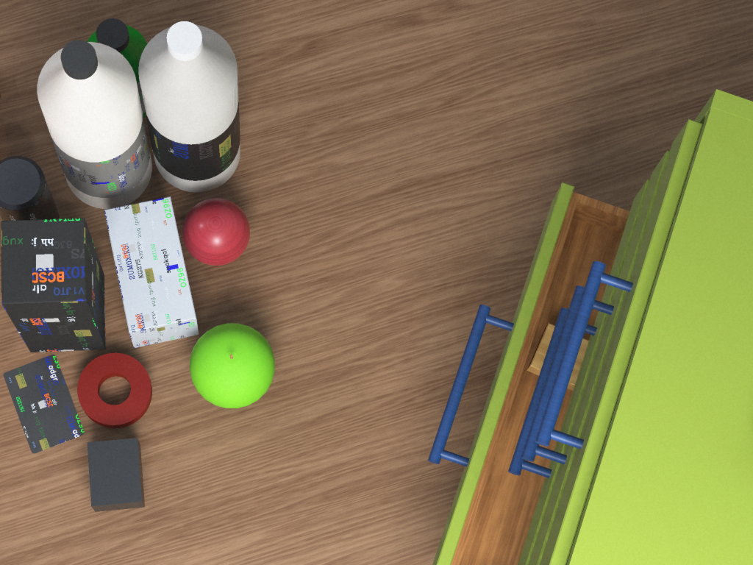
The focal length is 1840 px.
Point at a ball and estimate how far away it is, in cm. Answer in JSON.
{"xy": [216, 232], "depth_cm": 178.3}
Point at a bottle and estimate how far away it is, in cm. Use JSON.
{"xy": [192, 106], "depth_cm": 162.6}
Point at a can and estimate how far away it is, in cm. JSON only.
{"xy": [24, 191], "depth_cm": 171.1}
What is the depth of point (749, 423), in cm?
140.0
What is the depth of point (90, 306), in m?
1.652
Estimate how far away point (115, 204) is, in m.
1.839
